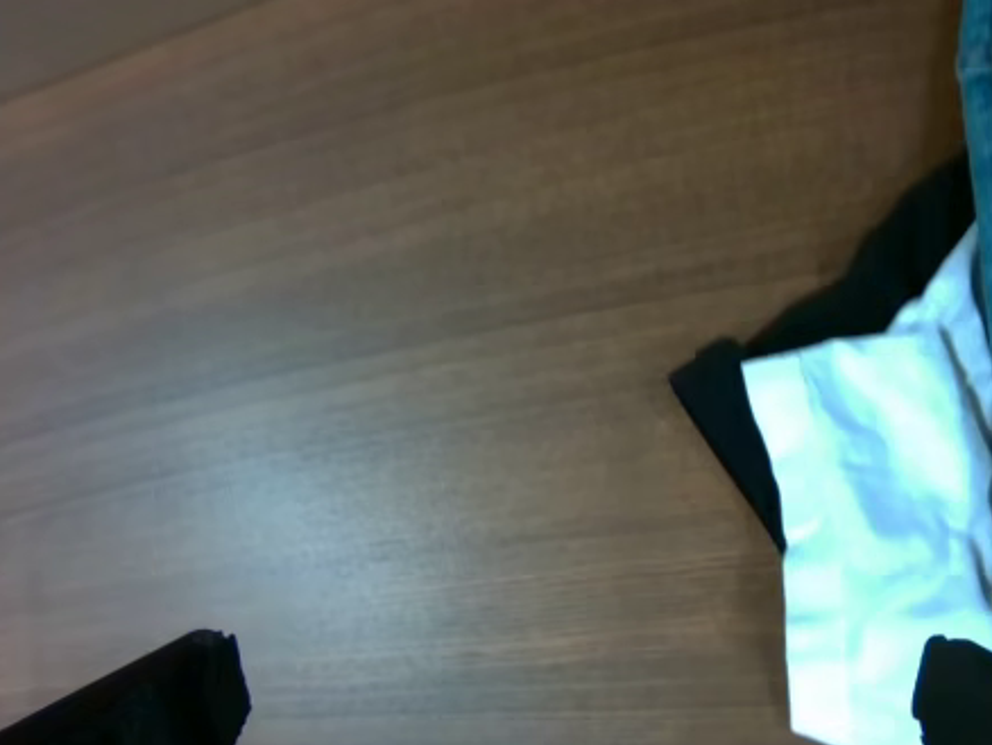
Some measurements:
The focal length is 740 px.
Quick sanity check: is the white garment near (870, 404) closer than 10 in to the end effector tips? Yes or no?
yes
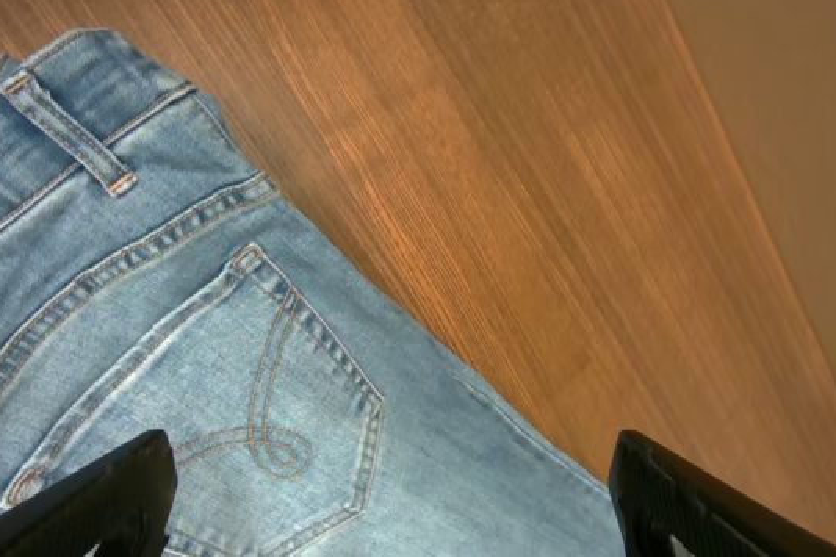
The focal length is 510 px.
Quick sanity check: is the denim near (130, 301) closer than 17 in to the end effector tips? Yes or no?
yes
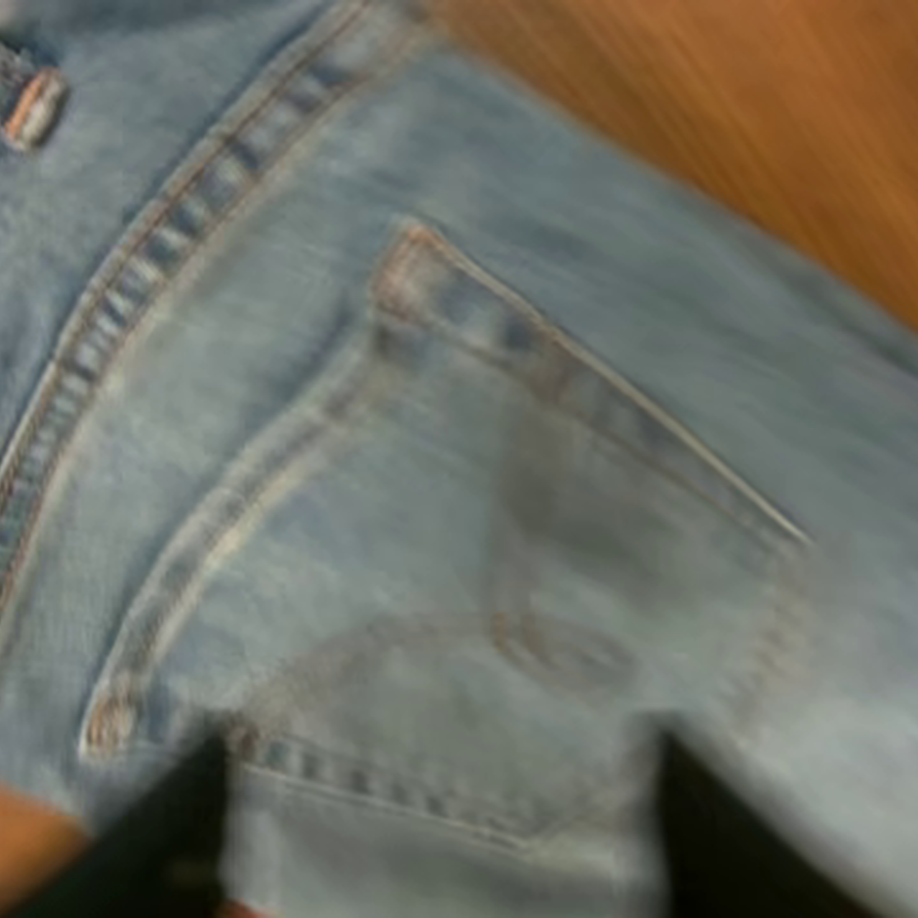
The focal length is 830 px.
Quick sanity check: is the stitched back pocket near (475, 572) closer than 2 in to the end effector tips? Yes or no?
no
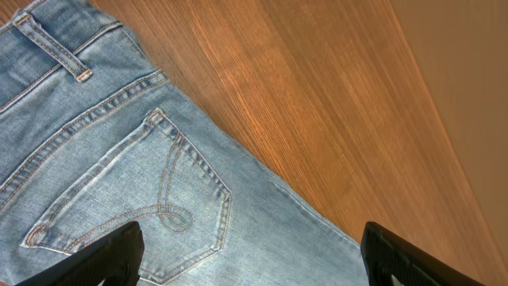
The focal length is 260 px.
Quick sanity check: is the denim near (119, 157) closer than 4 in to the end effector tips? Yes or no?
no
